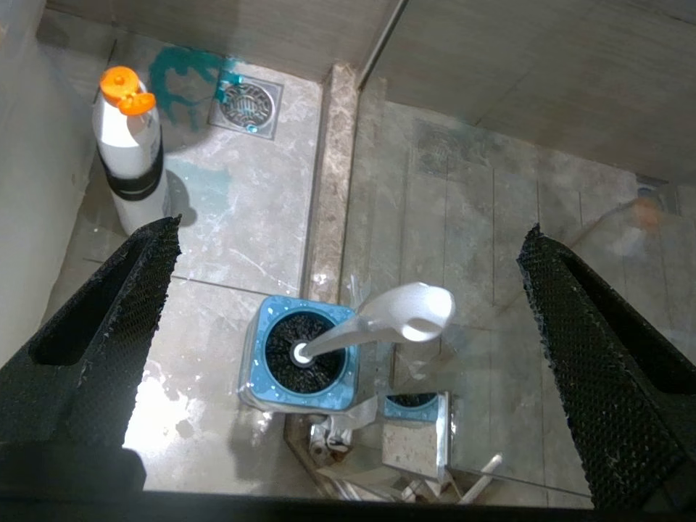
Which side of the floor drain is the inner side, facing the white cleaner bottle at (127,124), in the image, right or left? left
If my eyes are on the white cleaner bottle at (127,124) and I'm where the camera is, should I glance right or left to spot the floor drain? right
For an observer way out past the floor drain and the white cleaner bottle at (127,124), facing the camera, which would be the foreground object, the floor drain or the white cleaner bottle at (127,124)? the floor drain
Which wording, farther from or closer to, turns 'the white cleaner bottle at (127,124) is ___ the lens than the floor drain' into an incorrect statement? farther from
